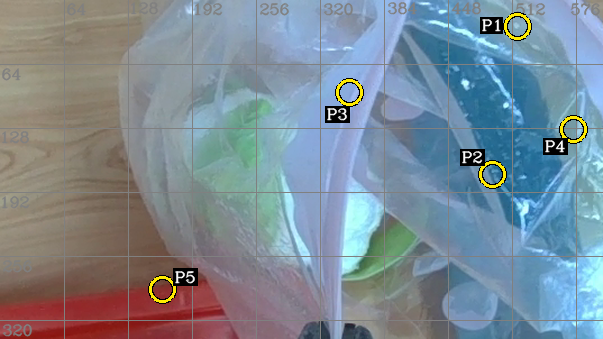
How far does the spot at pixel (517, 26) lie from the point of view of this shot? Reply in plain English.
From the lens, the spot at pixel (517, 26) is about 18.8 cm away.
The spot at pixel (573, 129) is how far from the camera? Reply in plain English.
The spot at pixel (573, 129) sits 19.4 cm from the camera.
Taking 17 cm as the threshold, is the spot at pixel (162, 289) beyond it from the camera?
Yes
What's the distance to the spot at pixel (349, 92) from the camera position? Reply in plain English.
The spot at pixel (349, 92) has a depth from the camera of 13.8 cm.
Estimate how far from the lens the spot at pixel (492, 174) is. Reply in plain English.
The distance between the lens and the spot at pixel (492, 174) is 19.3 cm.
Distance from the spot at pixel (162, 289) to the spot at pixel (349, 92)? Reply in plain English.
From the spot at pixel (349, 92) to the spot at pixel (162, 289) it is 22.3 cm.
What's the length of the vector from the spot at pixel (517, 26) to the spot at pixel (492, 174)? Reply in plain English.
The segment joining the spot at pixel (517, 26) and the spot at pixel (492, 174) has a length of 3.8 cm.
